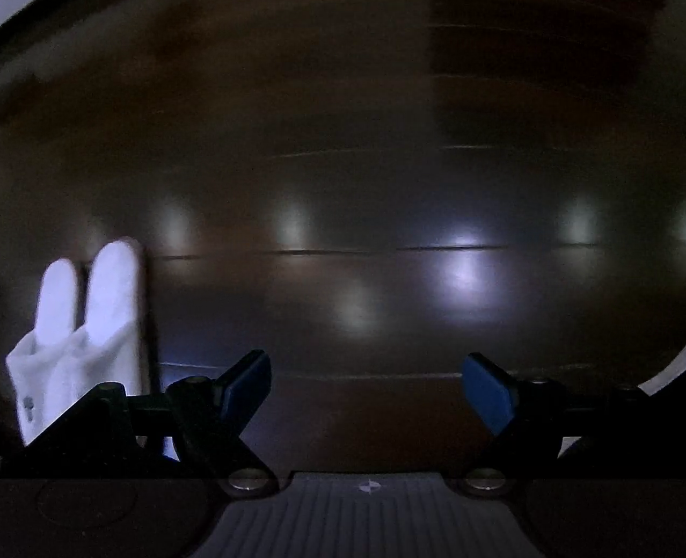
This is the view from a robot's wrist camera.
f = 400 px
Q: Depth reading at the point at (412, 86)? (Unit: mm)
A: 422 millimeters
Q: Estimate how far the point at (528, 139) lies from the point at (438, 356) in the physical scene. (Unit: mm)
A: 248 millimeters
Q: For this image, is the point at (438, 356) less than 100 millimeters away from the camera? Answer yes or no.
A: no
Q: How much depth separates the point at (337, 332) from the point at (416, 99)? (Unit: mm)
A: 62 millimeters
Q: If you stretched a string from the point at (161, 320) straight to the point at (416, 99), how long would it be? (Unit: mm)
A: 366 millimeters
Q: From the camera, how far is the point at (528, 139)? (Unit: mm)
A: 377 millimeters
